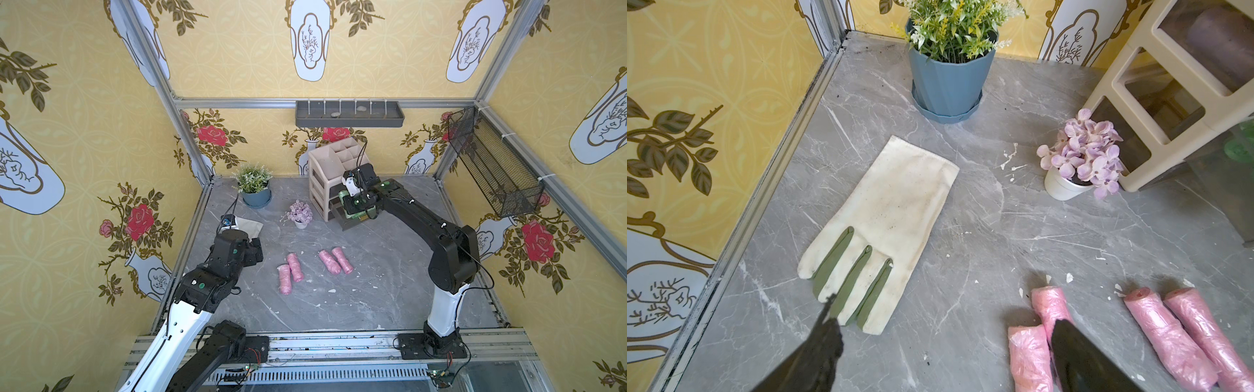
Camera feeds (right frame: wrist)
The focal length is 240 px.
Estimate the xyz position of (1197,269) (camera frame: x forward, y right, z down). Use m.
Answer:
(0.334, 0.363, 0.098)

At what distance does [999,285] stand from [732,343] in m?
0.329

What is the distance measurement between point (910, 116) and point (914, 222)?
19.9cm

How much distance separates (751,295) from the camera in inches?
12.09

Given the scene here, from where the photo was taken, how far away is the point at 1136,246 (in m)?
0.347

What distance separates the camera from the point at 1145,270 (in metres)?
0.332

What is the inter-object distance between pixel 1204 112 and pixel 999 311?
319 millimetres

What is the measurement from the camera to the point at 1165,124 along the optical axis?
321 millimetres

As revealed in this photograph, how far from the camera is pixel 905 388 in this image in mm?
271

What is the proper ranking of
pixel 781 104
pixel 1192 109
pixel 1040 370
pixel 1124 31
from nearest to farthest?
pixel 1040 370 < pixel 1192 109 < pixel 781 104 < pixel 1124 31

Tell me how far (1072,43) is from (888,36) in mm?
400

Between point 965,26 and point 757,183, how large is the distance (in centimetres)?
40.3

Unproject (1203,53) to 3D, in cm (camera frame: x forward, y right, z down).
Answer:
(26.3, 29.4, -14.9)

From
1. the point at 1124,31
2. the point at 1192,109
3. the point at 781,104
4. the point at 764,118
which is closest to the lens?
the point at 1192,109

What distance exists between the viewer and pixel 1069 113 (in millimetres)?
455

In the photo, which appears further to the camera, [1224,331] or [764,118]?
[764,118]

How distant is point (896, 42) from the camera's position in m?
0.529

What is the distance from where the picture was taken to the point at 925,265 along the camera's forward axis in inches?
12.92

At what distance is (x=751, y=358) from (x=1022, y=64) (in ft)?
2.078

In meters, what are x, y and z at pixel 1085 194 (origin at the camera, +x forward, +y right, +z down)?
(0.382, 0.233, -0.002)

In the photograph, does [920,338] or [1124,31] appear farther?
[1124,31]

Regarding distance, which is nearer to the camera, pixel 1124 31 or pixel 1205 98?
pixel 1205 98

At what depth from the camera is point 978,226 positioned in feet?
1.161
